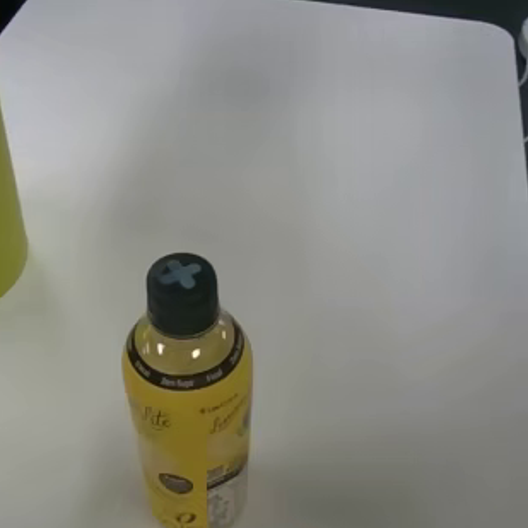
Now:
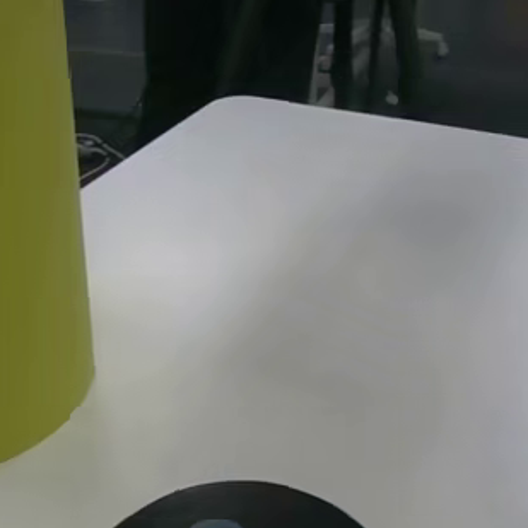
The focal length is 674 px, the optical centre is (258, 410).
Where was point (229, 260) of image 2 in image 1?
[96, 141]
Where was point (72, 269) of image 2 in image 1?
[10, 173]
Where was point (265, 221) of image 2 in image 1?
[115, 103]
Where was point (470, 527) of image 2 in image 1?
[279, 296]
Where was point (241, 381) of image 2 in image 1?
[128, 231]
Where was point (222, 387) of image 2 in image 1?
[116, 236]
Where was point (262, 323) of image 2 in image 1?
[132, 188]
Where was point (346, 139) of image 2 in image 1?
[163, 15]
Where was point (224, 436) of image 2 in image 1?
[126, 268]
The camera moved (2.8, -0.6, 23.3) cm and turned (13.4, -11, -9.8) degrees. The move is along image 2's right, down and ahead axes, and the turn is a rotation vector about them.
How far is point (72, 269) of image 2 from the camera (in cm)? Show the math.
In image 1: (10, 173)
Lens distortion: small
Corrected for the turn = (10, 173) rotated by (-13.4, 11, 9.8) degrees = (184, 322)
Disparity in x = 184 - 72 = 112 px
Pixels from centre = 184 - 258 = -74 px
Depth = (focal length * move right - pixels from centre * move ahead) / disparity = (674 * 2.8 - (-74) * 23.3) / 112 = (1887.2 - (-1724.2)) / 112 = 3611.4 / 112 = 32.2 cm
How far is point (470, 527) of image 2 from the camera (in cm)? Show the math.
In image 1: (279, 296)
Lens distortion: small
Corrected for the turn = (279, 296) rotated by (-13.4, 11, 9.8) degrees = (416, 470)
Disparity in y = 470 - 527 = -57 px
Pixels from centre = 470 - 410 = 60 px
Depth = (focal length * move down - pixels from centre * move ahead) / disparity = (674 * (-0.6) - 60 * 23.3) / (-57) = (-404.4 - 1398) / (-57) = -1802.4 / (-57) = 31.6 cm
